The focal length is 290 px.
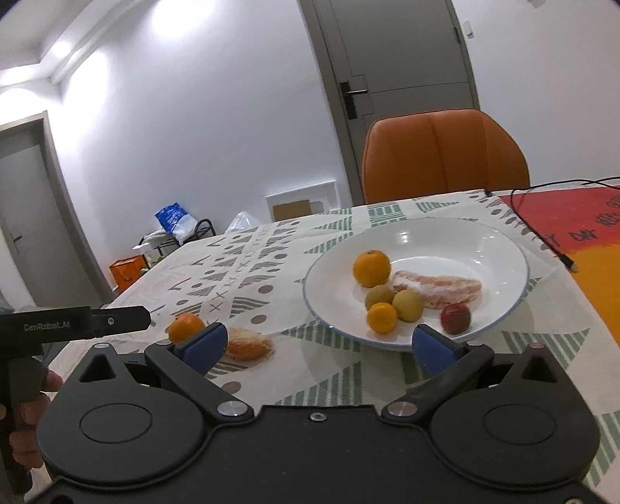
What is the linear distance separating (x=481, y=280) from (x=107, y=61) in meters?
2.73

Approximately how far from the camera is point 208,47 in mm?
1403

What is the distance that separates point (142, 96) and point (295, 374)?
2.25 m

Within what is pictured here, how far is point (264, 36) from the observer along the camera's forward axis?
135.2 centimetres

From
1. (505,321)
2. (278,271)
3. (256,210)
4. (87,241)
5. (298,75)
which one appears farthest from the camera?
(87,241)

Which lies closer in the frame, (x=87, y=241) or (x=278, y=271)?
(x=278, y=271)

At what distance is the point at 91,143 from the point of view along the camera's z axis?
1.79 metres

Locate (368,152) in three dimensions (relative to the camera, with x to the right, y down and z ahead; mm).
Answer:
(127, -265, 701)

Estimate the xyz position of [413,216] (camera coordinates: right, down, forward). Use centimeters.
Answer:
(14.9, -6.2, 43.8)

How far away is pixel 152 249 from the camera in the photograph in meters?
1.94

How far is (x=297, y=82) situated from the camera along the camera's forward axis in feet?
4.84

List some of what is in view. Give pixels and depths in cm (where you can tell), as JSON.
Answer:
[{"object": "red fruit", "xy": [455, 318], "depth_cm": 19.6}, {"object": "white plate", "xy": [500, 248], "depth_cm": 24.2}, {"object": "black cable", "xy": [566, 259]}, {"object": "red-orange mat", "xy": [581, 233]}, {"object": "orange chair", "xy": [446, 155], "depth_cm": 71.7}]

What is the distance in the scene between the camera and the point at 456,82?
1319 mm

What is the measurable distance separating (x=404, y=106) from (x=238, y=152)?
106.3cm

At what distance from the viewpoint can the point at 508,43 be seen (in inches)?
30.14

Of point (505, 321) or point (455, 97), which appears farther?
point (455, 97)

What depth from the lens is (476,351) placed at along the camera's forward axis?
8.0 centimetres

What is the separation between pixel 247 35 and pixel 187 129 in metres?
0.74
